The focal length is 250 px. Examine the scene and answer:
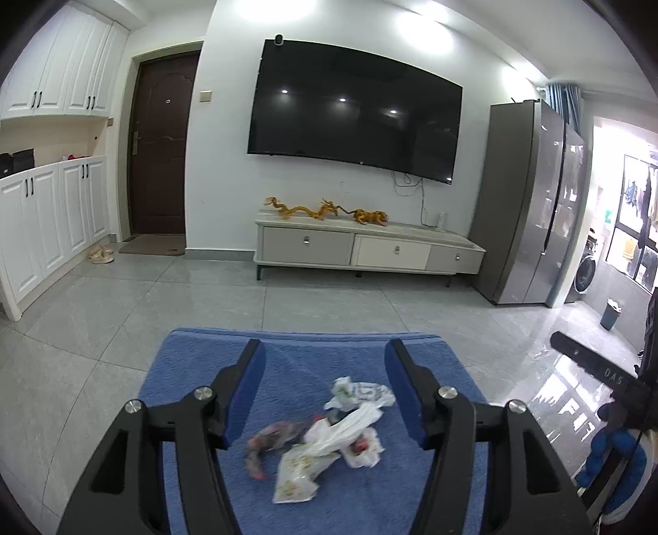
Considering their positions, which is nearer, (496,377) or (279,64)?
(496,377)

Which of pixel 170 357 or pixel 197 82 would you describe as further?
pixel 197 82

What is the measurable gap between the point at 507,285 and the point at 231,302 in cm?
201.9

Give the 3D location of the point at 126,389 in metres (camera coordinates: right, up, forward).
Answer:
(-0.792, -0.442, 0.698)

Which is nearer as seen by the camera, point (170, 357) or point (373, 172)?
point (170, 357)

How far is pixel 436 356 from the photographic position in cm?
48.3

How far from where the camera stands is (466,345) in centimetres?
127.8

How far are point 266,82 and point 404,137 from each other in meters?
1.049

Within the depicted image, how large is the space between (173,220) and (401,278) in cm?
225.2

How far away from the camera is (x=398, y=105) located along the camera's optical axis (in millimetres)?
1455

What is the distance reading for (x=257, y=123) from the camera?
139.7 cm

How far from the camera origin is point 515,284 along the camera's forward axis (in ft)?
5.432

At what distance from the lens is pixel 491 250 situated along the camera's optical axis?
178.7 centimetres

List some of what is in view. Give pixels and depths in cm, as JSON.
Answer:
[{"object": "blue cloth-covered table", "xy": [206, 354], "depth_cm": 40.2}, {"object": "dark door", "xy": [161, 148], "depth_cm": 185.0}, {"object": "grey fridge", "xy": [531, 206], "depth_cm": 135.1}, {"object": "wall TV", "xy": [354, 119], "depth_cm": 148.0}, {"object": "printed packet", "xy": [294, 478], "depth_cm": 21.0}, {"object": "TV cabinet", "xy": [366, 251], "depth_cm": 170.3}]

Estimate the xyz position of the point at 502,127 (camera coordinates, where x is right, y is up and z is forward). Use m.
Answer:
(1.502, 1.279, 1.461)

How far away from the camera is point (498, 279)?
5.605ft

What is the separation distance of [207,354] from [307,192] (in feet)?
4.956

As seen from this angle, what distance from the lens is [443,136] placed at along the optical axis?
62.38 inches
